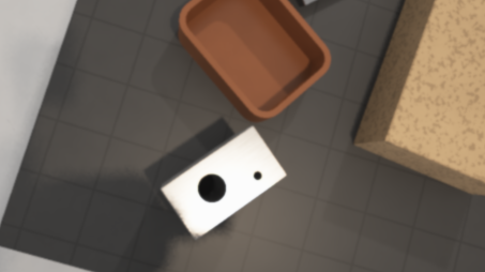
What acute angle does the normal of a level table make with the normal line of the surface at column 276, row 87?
0°

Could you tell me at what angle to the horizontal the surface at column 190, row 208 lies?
0°

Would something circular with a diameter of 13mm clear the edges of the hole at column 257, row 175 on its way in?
nope

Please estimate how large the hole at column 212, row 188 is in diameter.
17mm

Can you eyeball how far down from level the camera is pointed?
79°

